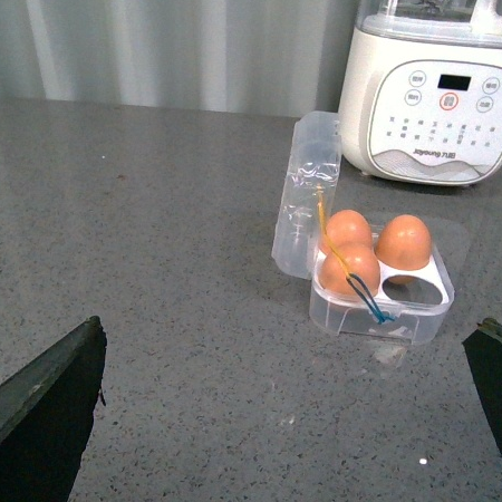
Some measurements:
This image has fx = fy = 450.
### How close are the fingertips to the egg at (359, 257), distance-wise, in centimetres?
Around 21.8 centimetres.

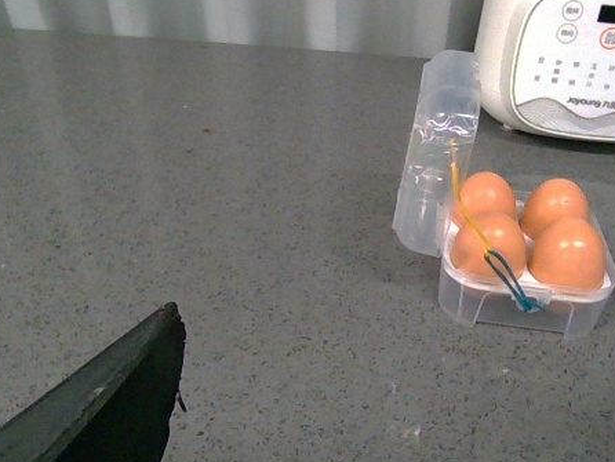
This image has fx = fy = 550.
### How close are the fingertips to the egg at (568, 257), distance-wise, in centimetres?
Around 23.1 centimetres.

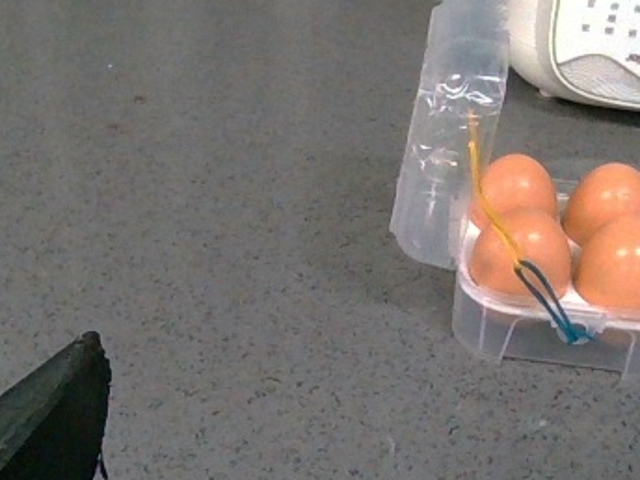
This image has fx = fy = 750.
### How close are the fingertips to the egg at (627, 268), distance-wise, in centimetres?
Around 23.1 centimetres.

